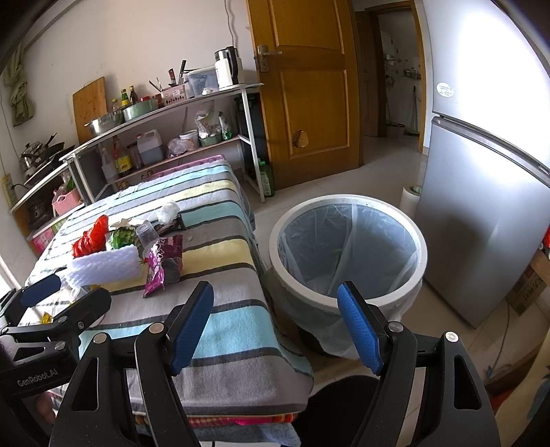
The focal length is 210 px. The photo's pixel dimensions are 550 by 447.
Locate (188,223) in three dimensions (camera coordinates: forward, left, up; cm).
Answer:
(30.9, 13.1, 1.2)

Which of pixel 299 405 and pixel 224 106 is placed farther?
pixel 224 106

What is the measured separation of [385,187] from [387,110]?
1.907m

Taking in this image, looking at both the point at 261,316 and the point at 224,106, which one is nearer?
the point at 261,316

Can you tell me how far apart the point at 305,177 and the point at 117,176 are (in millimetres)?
1305

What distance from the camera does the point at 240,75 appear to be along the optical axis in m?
0.839

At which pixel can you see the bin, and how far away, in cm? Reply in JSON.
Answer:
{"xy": [347, 203], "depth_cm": 38.3}

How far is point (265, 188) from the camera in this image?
4.352 ft

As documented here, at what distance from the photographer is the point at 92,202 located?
0.863 metres

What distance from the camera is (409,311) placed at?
62.0 cm

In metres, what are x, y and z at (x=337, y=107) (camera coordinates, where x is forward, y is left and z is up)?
(1.249, -0.443, 0.864)

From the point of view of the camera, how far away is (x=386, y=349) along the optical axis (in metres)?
0.061

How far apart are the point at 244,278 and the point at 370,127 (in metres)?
2.864

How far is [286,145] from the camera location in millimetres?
1288

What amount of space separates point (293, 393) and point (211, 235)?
216mm

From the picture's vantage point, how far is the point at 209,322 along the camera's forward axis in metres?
0.174

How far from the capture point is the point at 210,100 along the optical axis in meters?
1.070

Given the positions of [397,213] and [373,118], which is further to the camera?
[373,118]
